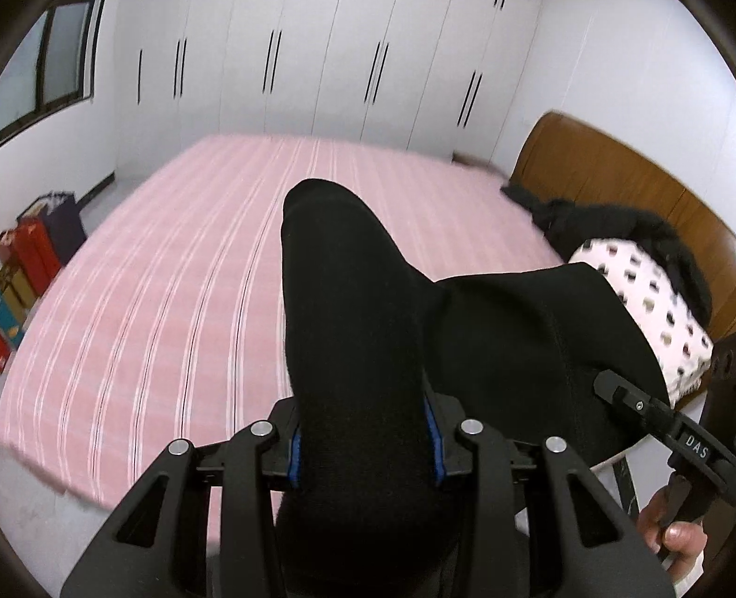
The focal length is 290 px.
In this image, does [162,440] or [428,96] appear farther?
[428,96]

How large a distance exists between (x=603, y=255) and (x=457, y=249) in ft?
1.66

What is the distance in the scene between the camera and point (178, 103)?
4.756 ft

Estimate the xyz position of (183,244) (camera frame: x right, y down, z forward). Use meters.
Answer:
(-0.452, -0.135, 0.591)

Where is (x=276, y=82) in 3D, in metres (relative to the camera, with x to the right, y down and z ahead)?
(-0.652, -1.539, 1.539)

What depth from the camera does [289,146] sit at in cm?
123.6

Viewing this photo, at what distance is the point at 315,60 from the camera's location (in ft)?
4.82

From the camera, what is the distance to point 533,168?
1545mm

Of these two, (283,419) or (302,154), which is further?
(302,154)

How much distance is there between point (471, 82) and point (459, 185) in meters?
1.20

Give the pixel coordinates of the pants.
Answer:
(349, 294)

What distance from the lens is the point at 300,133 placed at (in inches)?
73.31

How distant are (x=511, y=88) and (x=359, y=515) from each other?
2671 millimetres

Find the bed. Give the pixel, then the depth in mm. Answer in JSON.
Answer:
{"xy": [158, 284], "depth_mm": 487}

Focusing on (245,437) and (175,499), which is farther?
(245,437)

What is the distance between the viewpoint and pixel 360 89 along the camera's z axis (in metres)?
1.67

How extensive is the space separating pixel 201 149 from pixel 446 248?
48.03 inches

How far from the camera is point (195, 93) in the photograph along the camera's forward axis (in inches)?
56.64

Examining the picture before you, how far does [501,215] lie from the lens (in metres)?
1.14
